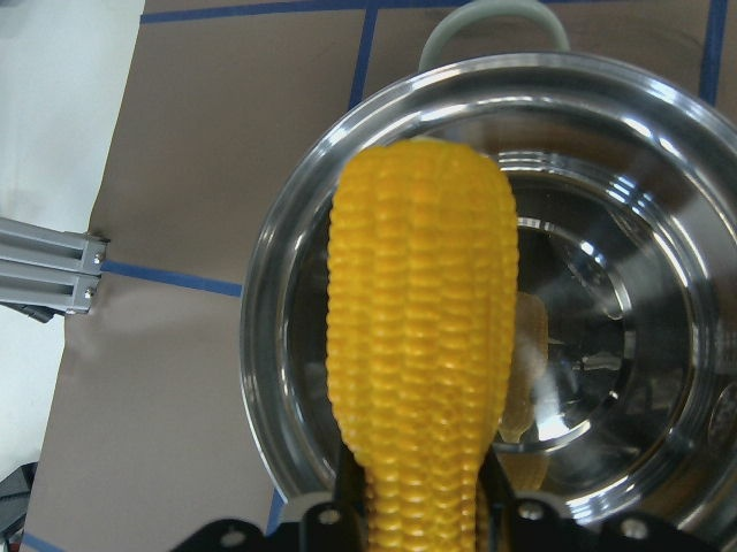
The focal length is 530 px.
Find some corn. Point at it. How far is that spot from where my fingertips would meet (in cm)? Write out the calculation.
Where the fingertips would meet: at (412, 468), depth: about 16.0 cm
Corn: at (423, 242), depth: about 12.7 cm
Ahead = object depth - fingertip depth = 12.7 - 16.0 = -3.3 cm
Right of the fingertips: about 0.0 cm
Down from the fingertips: about -6.6 cm
Distance = sqrt(ahead^2 + right^2 + down^2) = sqrt((-3.3)^2 + 0.0^2 + (-6.6)^2) = 7.4 cm
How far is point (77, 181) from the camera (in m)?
0.53
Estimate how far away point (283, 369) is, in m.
0.27
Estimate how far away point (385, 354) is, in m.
0.13
